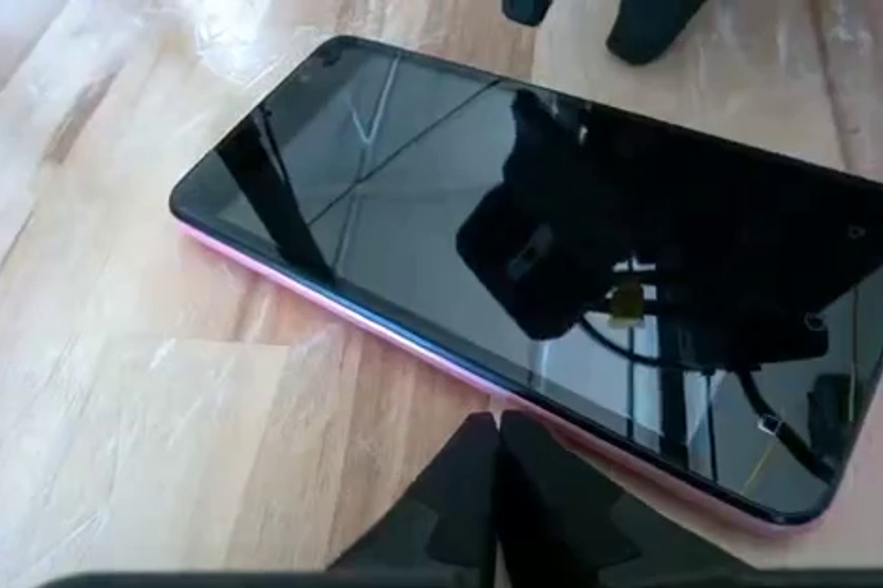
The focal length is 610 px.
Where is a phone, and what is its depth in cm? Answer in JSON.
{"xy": [652, 275], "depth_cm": 11.7}
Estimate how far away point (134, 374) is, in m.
0.128
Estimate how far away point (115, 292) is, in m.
0.141
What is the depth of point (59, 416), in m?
0.126
